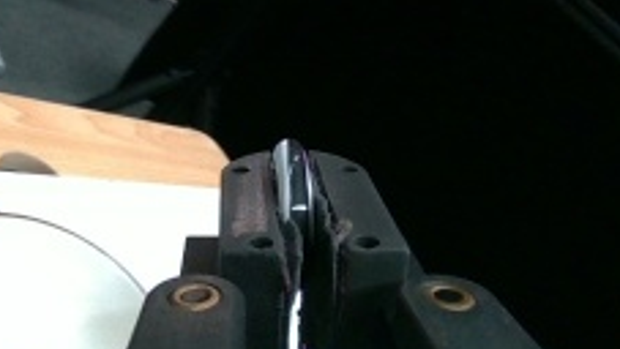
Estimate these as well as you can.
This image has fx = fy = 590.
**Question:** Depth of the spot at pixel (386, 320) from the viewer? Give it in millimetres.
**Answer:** about 80 mm

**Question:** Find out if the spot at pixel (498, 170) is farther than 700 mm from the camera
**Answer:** yes

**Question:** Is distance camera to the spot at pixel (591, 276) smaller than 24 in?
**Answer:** no

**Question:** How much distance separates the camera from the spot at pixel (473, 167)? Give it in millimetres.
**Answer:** about 1171 mm

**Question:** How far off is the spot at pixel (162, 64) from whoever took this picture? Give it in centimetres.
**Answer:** about 146.5 cm

